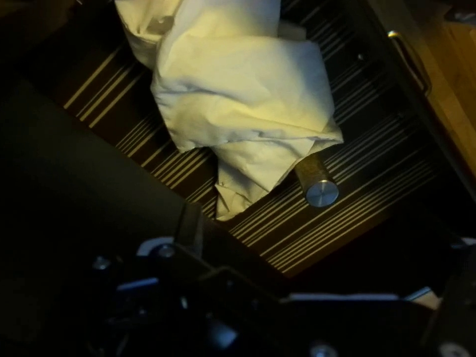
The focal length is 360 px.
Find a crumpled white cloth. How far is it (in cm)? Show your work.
Pixel: (246, 89)
Edges: (166, 127), (321, 58)
Size in pixels = sqrt((321 - 166)**2 + (127 - 58)**2) = 170 px
Actual size ~ 20.2 cm
Distance = focal length * actual size / size in pixels = 360 * 20.2 / 170 = 42.8 cm
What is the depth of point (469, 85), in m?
1.32
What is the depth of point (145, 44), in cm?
36.9
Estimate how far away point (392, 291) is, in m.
0.58
